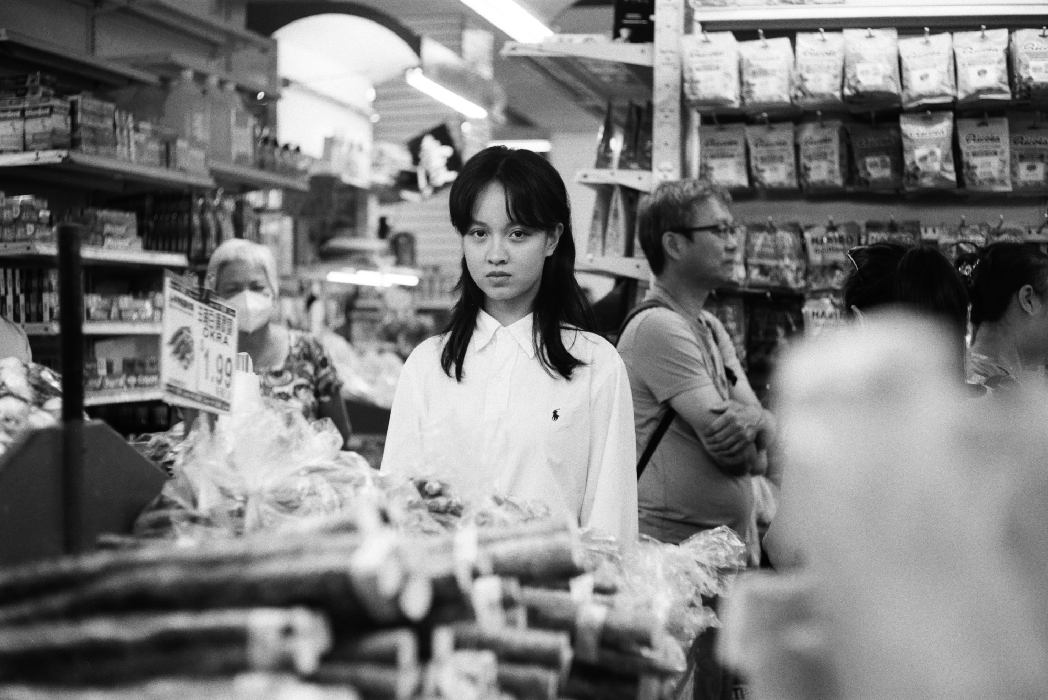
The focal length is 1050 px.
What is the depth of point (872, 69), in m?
3.676
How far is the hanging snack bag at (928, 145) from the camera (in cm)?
373.2
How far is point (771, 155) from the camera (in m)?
3.961
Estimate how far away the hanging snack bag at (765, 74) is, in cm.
375.2
